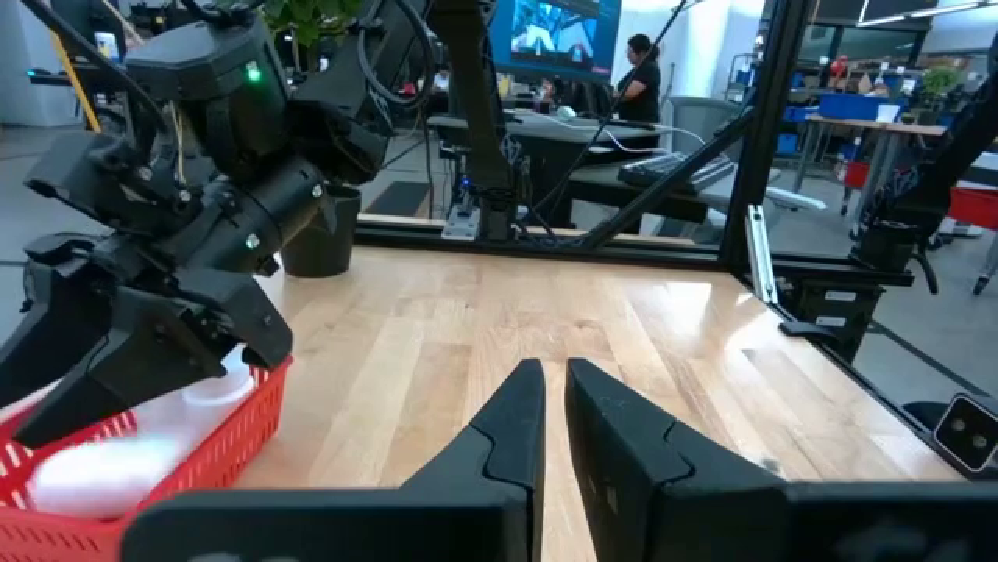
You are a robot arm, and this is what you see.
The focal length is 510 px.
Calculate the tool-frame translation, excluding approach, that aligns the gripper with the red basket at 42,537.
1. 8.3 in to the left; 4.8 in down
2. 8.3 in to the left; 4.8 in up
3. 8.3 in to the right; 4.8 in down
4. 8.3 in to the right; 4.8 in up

1

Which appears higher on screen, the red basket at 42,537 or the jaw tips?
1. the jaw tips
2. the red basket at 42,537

1

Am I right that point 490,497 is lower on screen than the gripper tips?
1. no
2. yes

2

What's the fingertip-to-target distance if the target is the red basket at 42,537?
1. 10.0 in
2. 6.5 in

1

